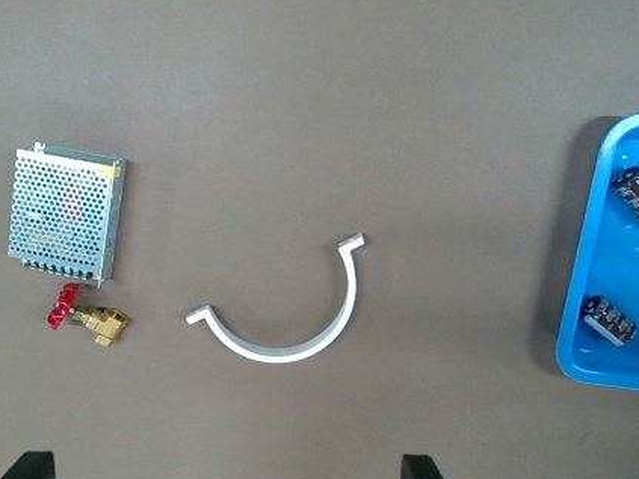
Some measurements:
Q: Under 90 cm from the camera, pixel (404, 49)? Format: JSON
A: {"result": true}
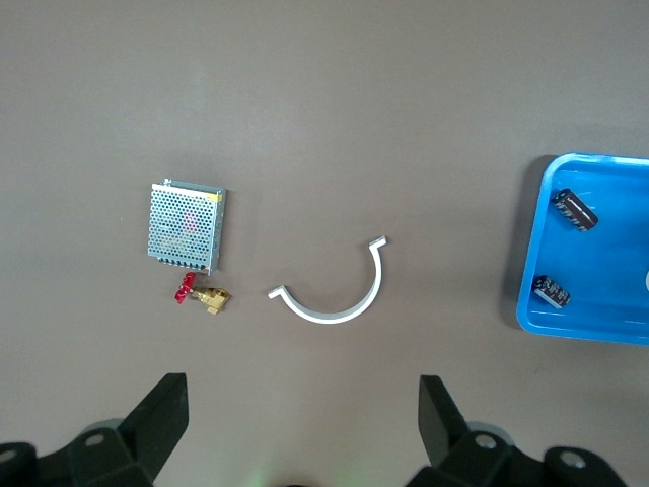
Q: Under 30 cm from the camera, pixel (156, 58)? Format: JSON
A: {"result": false}
